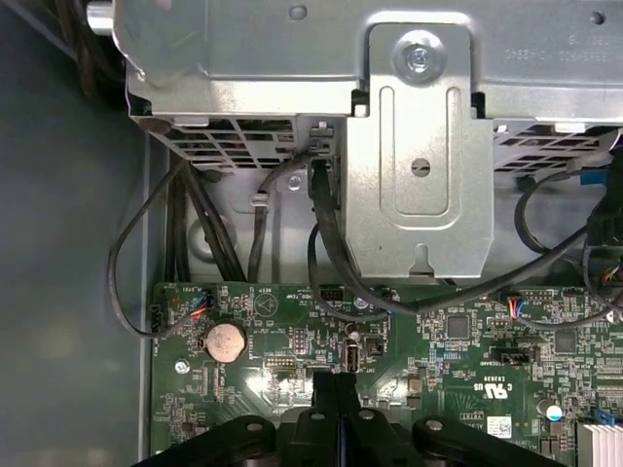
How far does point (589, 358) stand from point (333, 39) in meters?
0.208

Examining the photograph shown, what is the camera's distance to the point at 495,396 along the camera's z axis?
20.4cm

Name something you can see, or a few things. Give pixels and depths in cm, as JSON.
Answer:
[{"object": "coin battery", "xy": [226, 342], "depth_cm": 19.8}, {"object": "metal drive cage", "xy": [419, 146], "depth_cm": 12.5}]

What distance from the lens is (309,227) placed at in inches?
8.69

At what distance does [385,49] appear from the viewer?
0.414 feet

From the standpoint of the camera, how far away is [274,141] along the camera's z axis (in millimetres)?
159

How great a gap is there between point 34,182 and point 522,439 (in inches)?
9.79

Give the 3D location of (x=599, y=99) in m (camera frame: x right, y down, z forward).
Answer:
(0.098, -0.047, 0.129)

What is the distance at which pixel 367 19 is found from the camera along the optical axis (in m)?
0.127

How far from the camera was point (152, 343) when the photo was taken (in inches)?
8.07

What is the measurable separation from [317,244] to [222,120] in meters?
0.103

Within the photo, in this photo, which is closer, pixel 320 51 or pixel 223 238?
pixel 320 51

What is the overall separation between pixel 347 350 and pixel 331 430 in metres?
0.092

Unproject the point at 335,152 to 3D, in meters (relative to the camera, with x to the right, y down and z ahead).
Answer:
(0.010, -0.033, 0.148)

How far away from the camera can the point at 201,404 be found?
20.3cm

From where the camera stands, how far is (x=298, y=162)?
0.598 feet

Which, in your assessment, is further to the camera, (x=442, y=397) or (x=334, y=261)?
(x=442, y=397)

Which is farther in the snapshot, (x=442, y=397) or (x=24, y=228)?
(x=442, y=397)
